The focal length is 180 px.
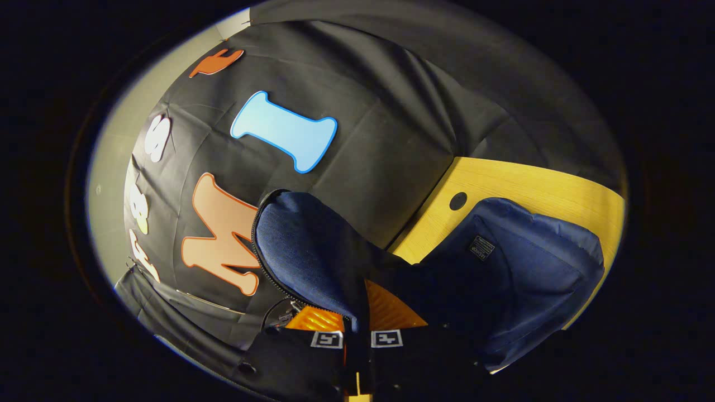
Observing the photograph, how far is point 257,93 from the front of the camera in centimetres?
35.4

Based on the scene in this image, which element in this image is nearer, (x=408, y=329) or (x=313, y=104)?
(x=408, y=329)

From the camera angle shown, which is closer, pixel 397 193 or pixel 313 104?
pixel 313 104

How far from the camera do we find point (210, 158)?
368 mm

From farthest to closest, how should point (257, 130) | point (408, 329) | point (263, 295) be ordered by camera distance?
point (263, 295) > point (257, 130) > point (408, 329)

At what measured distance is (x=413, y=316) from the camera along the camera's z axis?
3.18 inches

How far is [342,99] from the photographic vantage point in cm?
38.7

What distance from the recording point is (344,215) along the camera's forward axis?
0.475 m

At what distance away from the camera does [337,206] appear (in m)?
0.463

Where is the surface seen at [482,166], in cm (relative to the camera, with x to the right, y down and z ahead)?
(35.1, -12.7, 40.2)

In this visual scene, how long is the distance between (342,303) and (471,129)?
599mm

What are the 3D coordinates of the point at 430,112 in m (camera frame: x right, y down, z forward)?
(0.209, -0.302, 0.413)

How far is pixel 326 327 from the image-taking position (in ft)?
0.243

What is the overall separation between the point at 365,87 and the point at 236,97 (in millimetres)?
398

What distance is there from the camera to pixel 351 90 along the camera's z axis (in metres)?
0.383

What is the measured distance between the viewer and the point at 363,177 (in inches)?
17.88

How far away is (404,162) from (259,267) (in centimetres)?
55.5

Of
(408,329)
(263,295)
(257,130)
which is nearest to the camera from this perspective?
(408,329)

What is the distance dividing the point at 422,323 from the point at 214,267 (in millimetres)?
643

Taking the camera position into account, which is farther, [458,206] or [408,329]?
[458,206]

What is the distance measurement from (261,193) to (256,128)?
0.205 meters

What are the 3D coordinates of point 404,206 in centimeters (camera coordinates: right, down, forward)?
(13.8, 0.4, 51.7)

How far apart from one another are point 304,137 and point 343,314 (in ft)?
1.429
